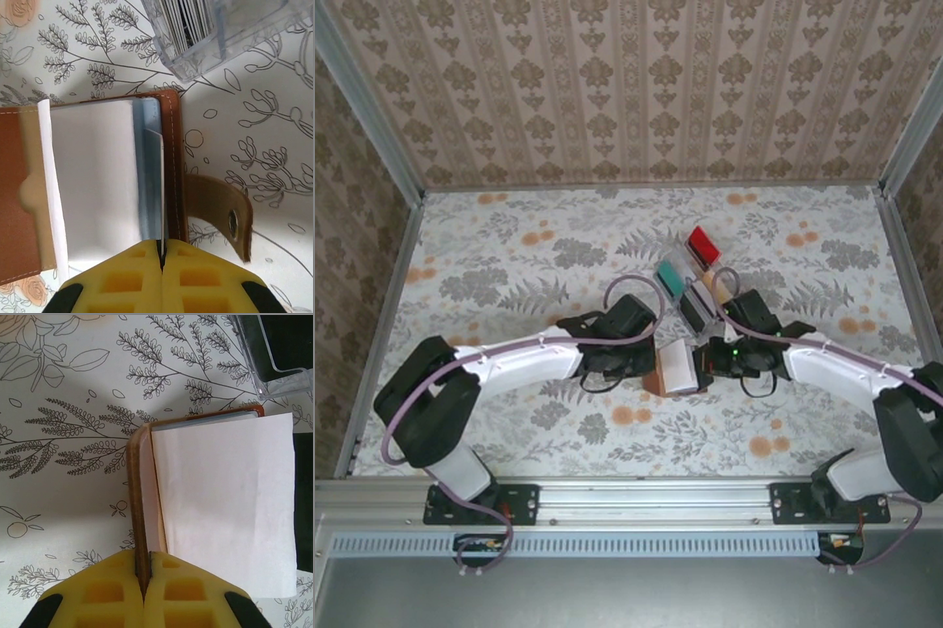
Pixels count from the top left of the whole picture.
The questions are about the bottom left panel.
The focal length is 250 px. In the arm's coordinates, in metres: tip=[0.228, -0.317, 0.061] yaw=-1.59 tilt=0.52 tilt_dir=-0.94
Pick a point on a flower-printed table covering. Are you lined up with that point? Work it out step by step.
Flower-printed table covering: pixel (25, 510)
Where the gripper would land: (106, 525)
Error right in the image ≈ -0.038 m
Error up in the image ≈ 0.013 m
Image right, in the arm's axes = (cos(yaw), sin(yaw)) = (cos(-1.59), sin(-1.59)) = (-0.019, -1.000)
Image up, in the arm's axes = (-sin(yaw), cos(yaw)) = (1.000, -0.019)
Move = error right · image right + error up · image up = -0.038 · (-0.019, -1.000) + 0.013 · (1.000, -0.019) = (0.014, 0.038) m
Target = tip + move = (0.228, -0.317) + (0.014, 0.038) = (0.242, -0.279) m
Length of the move = √(0.014² + 0.038²) = 0.040 m
Lined up (within 0.02 m)? 0.040 ≥ 0.02, so no
